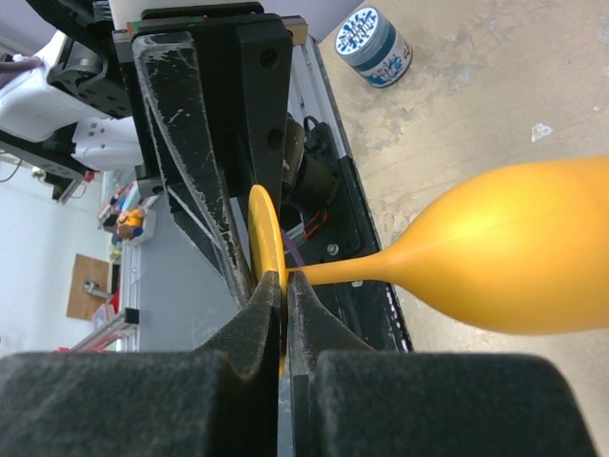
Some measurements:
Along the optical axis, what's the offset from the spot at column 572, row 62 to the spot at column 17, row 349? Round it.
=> 165 centimeters
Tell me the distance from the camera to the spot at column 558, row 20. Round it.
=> 39 centimeters
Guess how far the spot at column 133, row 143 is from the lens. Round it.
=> 44 centimeters
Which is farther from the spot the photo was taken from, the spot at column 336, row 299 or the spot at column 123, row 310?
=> the spot at column 123, row 310
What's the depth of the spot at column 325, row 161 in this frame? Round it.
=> 53 centimeters
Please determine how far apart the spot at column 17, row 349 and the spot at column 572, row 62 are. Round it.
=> 248 centimeters
